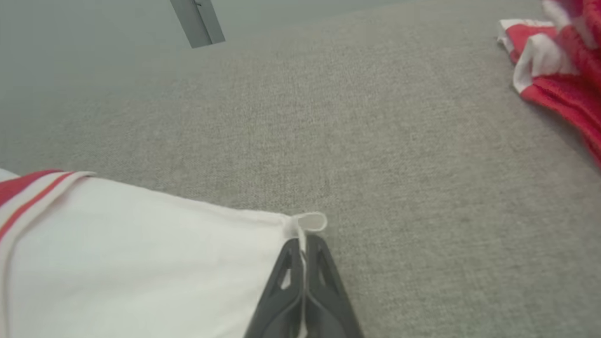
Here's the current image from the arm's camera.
(1) Tell me how far into the scene the spot at pixel (237, 80) sits, measured from the camera. I need it in millimetres. Leave out the unit.
Solution: 212
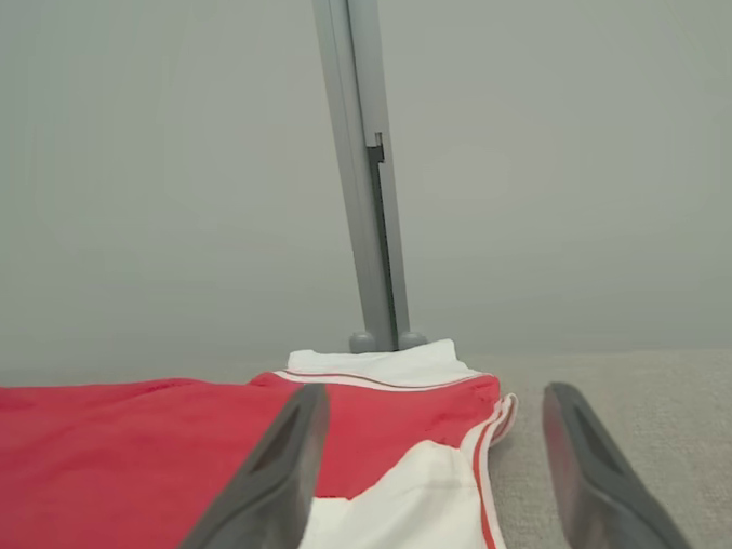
(2) Tell me how far into the scene the spot at pixel (251, 250) sits, measured from the camera. I need it in millimetres. Leave out the unit.
Solution: 777
